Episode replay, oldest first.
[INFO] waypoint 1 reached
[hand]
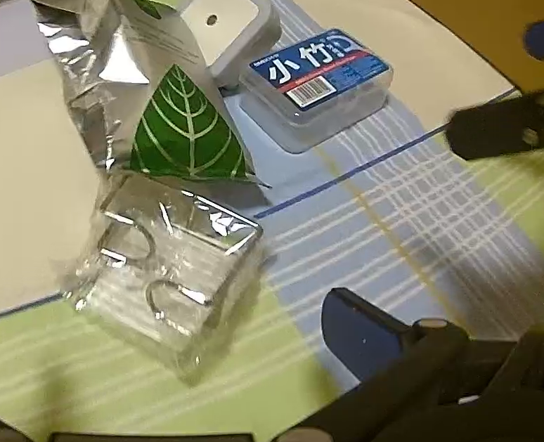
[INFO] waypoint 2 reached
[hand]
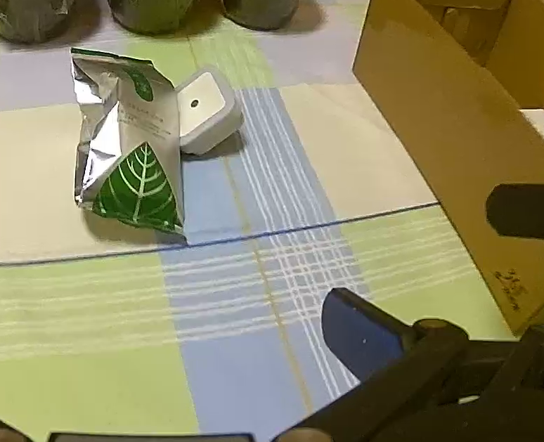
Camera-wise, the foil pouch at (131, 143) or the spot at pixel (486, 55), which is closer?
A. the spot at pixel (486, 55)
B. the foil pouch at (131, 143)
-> B
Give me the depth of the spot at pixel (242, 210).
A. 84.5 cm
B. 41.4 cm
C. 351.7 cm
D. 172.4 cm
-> B
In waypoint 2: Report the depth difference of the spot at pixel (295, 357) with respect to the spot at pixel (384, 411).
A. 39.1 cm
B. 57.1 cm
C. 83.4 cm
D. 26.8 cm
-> D
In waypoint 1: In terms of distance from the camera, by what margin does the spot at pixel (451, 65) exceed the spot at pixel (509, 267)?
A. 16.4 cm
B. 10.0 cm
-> B
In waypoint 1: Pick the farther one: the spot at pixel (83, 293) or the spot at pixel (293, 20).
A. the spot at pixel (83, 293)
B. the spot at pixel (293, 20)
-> B
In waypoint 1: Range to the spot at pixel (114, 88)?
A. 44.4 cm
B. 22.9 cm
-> B
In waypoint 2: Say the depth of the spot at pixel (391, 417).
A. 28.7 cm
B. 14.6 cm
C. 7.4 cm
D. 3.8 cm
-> C
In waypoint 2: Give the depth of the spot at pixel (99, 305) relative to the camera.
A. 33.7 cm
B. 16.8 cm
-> A
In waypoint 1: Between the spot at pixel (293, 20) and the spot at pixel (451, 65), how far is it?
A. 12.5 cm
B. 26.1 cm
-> A
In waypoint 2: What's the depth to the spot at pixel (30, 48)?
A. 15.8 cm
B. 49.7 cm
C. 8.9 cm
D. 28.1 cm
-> B
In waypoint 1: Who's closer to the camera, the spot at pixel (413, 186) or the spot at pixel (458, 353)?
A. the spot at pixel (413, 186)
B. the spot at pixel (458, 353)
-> B
